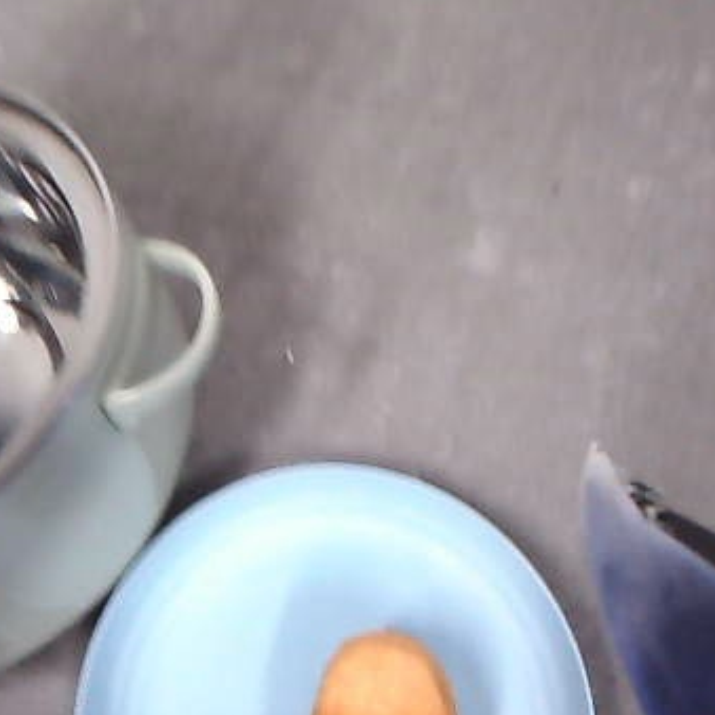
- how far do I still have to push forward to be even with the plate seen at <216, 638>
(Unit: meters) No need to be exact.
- Around 0.22 meters to go.
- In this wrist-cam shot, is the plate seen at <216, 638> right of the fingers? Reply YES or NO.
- NO
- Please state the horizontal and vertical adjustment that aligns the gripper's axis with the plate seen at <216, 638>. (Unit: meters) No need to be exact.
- It's 0.02 meters left and 0.21 meters down.
